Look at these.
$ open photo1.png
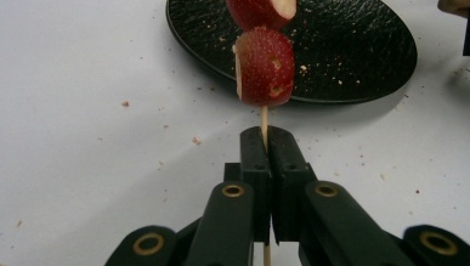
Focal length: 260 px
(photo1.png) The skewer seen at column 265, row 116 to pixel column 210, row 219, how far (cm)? About 5.1 centimetres
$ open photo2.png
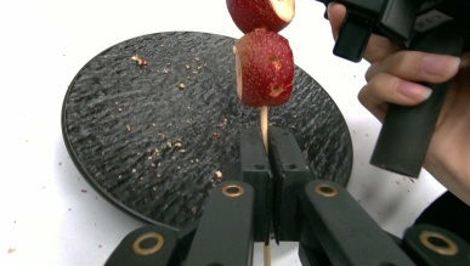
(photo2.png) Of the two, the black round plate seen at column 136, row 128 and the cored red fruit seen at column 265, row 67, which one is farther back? The black round plate
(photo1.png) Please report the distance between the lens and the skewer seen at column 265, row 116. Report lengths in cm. About 10.1 centimetres
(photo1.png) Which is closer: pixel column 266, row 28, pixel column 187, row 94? Pixel column 266, row 28
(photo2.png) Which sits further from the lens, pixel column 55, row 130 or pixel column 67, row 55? Pixel column 67, row 55
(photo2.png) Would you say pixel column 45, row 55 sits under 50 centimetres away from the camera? Yep
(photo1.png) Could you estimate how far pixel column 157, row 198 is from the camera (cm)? About 13.7 centimetres
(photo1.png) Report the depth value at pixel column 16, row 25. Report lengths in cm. About 20.7 centimetres
